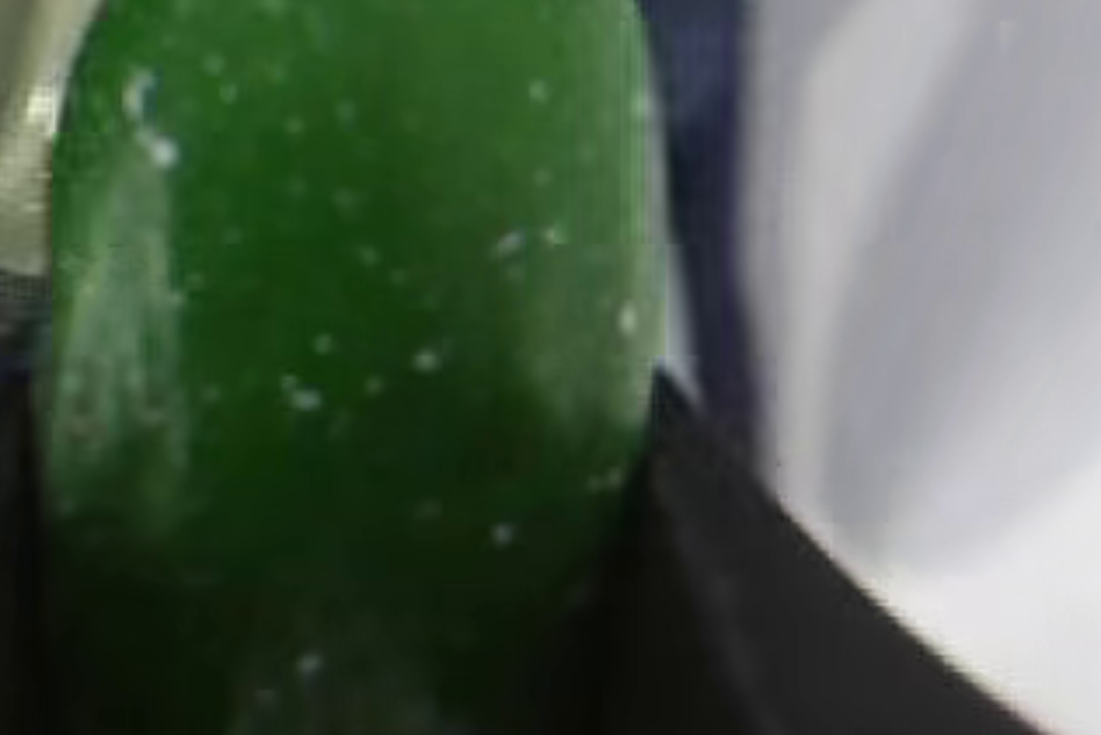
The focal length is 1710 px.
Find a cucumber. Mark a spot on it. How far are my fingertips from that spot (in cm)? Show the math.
Where the fingertips would meet: pixel (321, 483), depth ~ 12.1 cm
Cucumber: pixel (357, 318), depth ~ 8.6 cm
Ahead = object depth - fingertip depth = 8.6 - 12.1 = -3.5 cm
Right of the fingertips ~ 0.2 cm
Down from the fingertips ~ -1.6 cm
Straight-line distance = sqrt(ahead**2 + right**2 + down**2) = sqrt((-3.5)**2 + 0.2**2 + (-1.6)**2) = 3.9 cm
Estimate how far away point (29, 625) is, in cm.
9.5
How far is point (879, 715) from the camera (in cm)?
7.6
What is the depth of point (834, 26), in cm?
23.6
